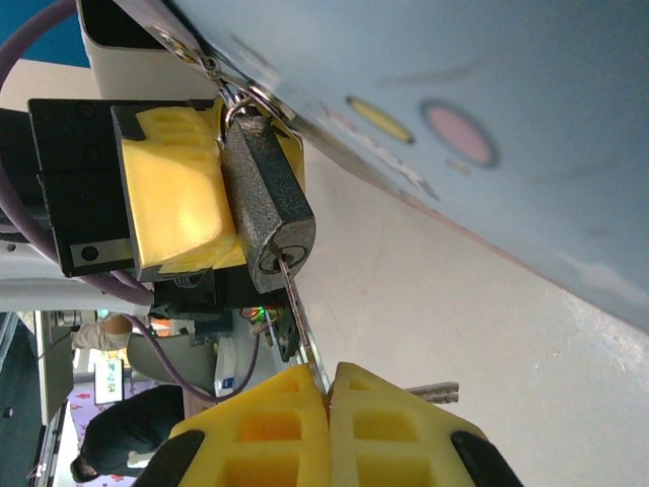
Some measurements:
> Report the depth value at point (549, 457). Measure in centimeters. Leave out the unit.
14.8
> What's the z-distance of point (563, 337) from the camera in centimeters? Leave out the unit.
14.3
> How do point (395, 199) and point (188, 163) compare, which is closer to the camera?
point (188, 163)
> Which object lies further away from the lens, point (207, 428) or point (348, 180)?
point (348, 180)
> Let me know the depth of point (82, 412). Measure in centimeters. Leave out the unit.
354.9
> Roughly how far is point (563, 337) from point (549, 457) in the actual scene in centimeters? Leave out the unit.
4.7
